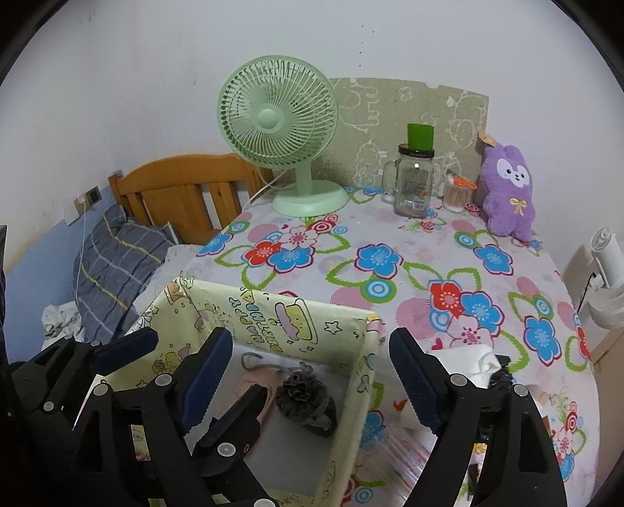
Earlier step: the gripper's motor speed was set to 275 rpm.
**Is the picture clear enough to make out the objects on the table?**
Yes, the objects on the table are reasonably clear and evenly lit.

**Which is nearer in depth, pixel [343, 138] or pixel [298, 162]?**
pixel [298, 162]

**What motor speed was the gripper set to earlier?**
275 rpm

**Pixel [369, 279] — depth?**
33.0 centimeters

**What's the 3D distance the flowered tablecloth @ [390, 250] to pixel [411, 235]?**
6.7 centimeters

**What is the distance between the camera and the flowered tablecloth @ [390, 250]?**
37.3 centimeters

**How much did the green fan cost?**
The photo can't show what the fan cost.

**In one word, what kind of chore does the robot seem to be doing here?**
Tidying

